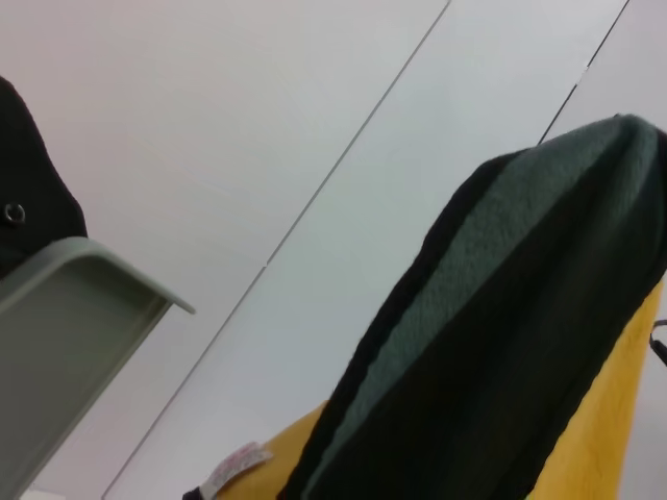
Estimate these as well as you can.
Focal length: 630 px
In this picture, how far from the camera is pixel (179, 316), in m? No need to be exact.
0.58 m

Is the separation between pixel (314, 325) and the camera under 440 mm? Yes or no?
no

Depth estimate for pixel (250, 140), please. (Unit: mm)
567 mm

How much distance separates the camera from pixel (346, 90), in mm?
626 mm

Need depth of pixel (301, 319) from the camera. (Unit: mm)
677 mm

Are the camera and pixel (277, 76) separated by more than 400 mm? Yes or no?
yes

